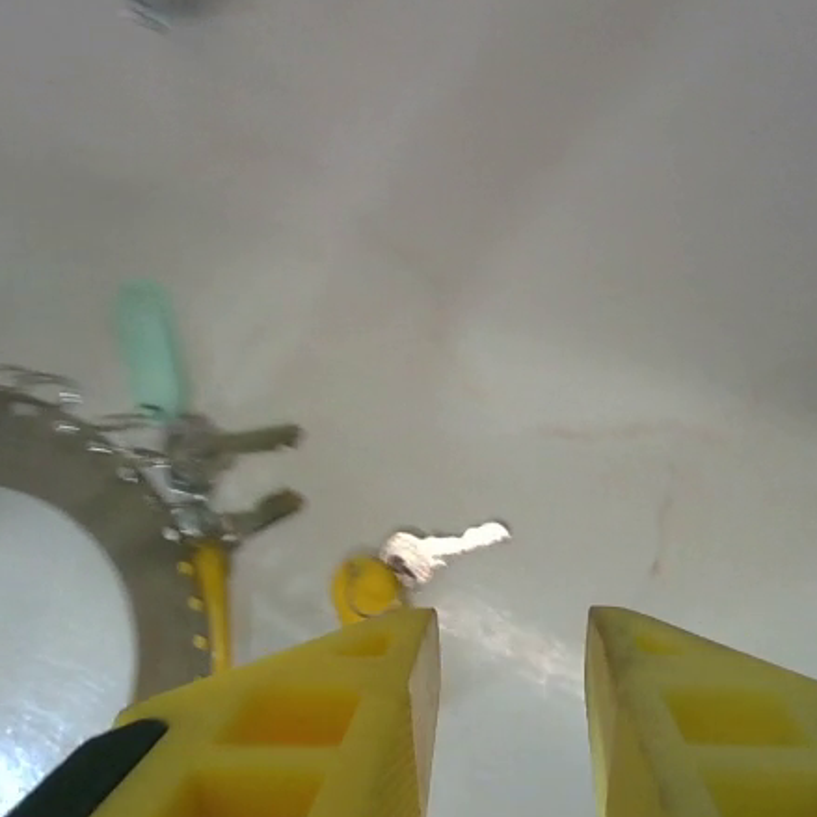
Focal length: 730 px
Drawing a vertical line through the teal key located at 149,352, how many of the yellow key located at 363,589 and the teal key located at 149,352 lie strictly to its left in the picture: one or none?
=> None.
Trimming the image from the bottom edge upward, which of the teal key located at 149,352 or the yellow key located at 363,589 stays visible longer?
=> The teal key.
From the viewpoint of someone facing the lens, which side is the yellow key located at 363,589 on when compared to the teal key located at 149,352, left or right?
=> Left.
